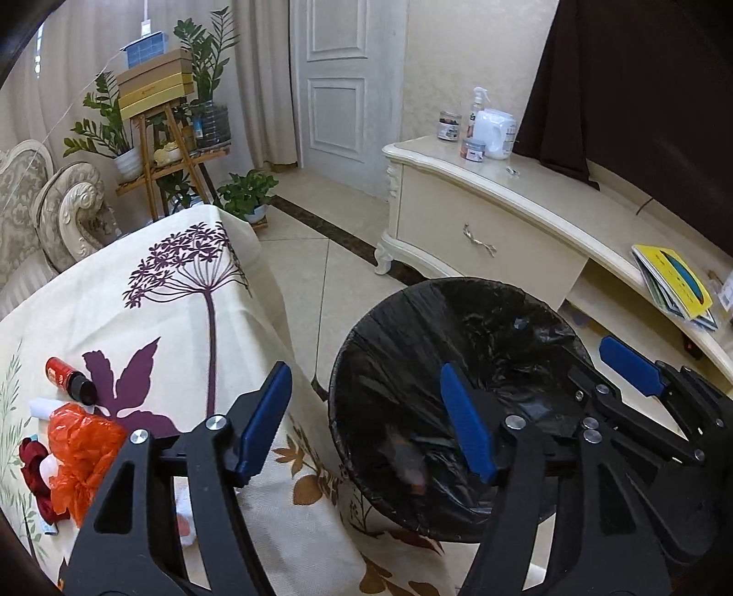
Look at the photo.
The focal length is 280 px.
* **pixel 223,482 or pixel 274,173 farther away:** Pixel 274,173.
* **distance from camera to pixel 274,128:** 167.0 centimeters.
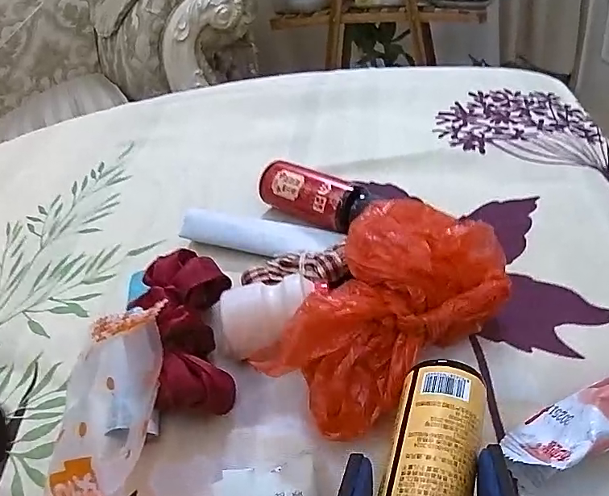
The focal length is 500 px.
* **pixel 39,90 or pixel 430,429 farther away:** Pixel 39,90.
* **distance from camera to pixel 165,22:** 99.5 centimeters.
